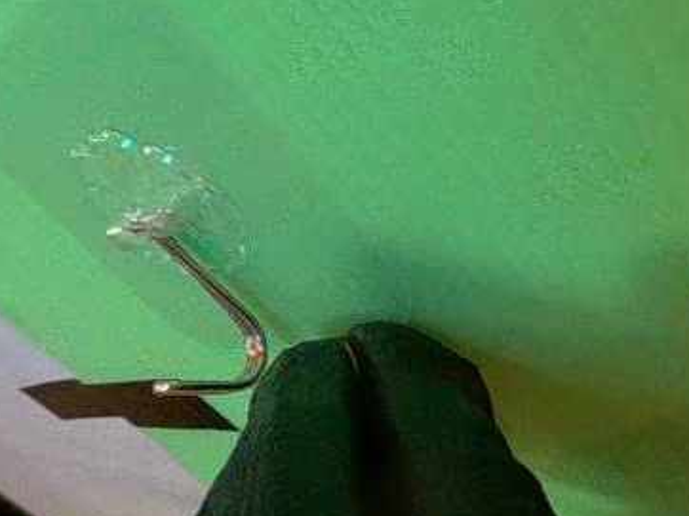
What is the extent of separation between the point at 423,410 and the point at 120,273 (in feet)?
0.206

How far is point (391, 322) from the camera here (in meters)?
0.094

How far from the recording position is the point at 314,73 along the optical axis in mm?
71

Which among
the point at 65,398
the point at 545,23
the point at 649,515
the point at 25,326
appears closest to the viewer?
the point at 545,23

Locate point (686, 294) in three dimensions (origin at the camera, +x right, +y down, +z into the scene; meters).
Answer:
(0.030, 0.003, 0.071)

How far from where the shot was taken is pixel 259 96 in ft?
0.252

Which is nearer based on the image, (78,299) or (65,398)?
(78,299)

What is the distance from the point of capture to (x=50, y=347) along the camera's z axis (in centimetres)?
17.7

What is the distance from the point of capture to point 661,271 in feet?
0.227

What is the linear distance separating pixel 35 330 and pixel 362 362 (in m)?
0.110

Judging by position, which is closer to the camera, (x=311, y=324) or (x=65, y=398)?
(x=311, y=324)

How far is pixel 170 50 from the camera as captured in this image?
78mm

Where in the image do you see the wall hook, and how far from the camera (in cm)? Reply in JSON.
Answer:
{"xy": [223, 297], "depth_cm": 10.8}

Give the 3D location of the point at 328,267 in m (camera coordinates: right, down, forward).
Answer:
(-0.002, 0.001, 0.092)

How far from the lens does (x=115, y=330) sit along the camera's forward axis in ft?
0.476

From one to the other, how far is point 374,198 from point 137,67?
0.030m

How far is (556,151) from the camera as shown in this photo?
6.5cm
